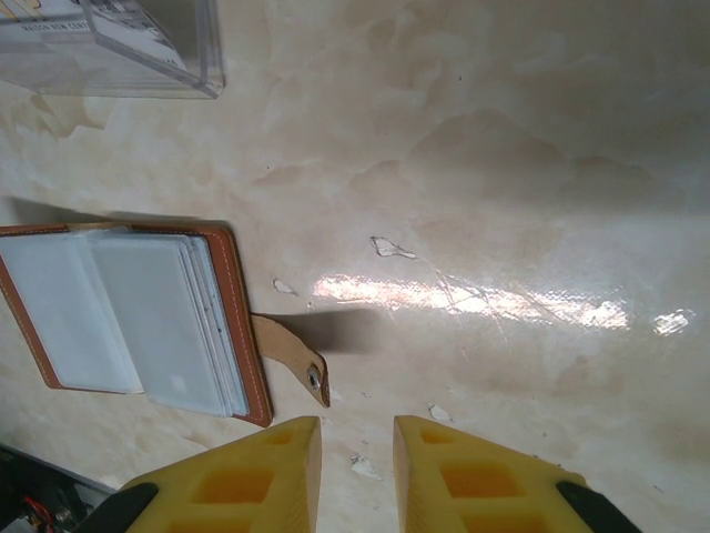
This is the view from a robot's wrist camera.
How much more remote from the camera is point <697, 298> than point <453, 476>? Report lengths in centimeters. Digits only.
5.2
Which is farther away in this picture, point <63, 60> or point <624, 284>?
point <63, 60>
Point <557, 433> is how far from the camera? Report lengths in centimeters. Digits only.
15.7
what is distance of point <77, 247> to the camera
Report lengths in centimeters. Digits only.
21.3
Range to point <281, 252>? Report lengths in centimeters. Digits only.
17.6
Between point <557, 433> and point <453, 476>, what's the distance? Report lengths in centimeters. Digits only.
10.8
